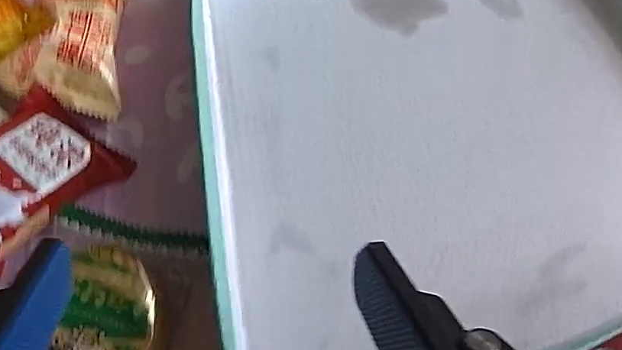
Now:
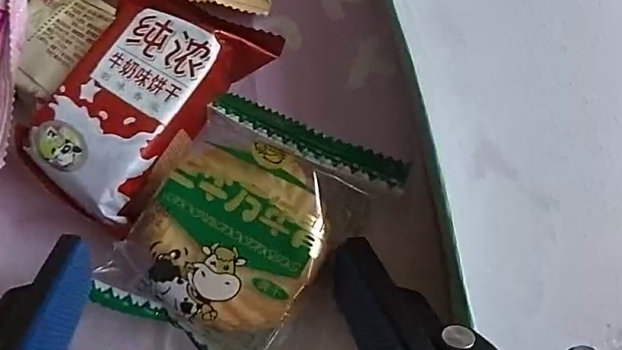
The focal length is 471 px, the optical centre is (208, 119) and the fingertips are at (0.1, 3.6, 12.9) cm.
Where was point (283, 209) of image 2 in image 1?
[122, 292]
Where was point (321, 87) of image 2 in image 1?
[154, 182]
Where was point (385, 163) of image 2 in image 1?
[200, 242]
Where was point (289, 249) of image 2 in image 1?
[133, 319]
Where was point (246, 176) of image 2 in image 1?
[90, 273]
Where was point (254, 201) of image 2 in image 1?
[99, 291]
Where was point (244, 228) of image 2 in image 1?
[97, 312]
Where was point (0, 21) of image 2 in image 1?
out of view
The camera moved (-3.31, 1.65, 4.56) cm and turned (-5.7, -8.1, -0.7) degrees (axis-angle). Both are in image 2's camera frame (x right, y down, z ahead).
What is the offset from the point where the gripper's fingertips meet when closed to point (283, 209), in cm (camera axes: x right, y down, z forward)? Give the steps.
Same point in image 1: (122, 292)
Lens distortion: too large to triangulate
Depth: about 11.7 cm
Right of the camera = (x - centre x) * depth / focal length = (283 - 208) * 11.7 / 471 = 1.9 cm
Down from the camera = (y - centre y) * depth / focal length = (209 - 119) * 11.7 / 471 = 2.2 cm
From the fingertips = (right, down, depth) - fingertips = (1.9, 2.2, 11.7) - (0.1, 3.6, 12.9) = (1.8, -1.4, -1.2) cm
Is that point where the fingertips would close? maybe
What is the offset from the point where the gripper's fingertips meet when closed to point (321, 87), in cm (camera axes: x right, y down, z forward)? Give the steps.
Same point in image 1: (154, 182)
Lens distortion: small
Without the rotation = (154, 182) rotated by (5.7, 8.1, 0.7) degrees = (221, 134)
Shift in x = 221 - 321 = -100 px
Pixels from centre = 221 - 208 = 13 px
Depth = (focal length * move right - pixels from centre * move ahead) / shift = (471 * (-3.31) - 13 * 4.56) / (-100) = (-1559.01 - 59.28) / (-100) = -1618.29 / (-100) = 16.2 cm
Right of the camera = (x - centre x) * depth / focal length = (321 - 208) * 16.2 / 471 = 3.9 cm
Down from the camera = (y - centre y) * depth / focal length = (87 - 119) * 16.2 / 471 = -1.1 cm
From the fingertips = (right, down, depth) - fingertips = (3.9, -1.1, 16.2) - (0.1, 3.6, 12.9) = (3.8, -4.7, 3.3) cm
Is that point where the fingertips would close? no
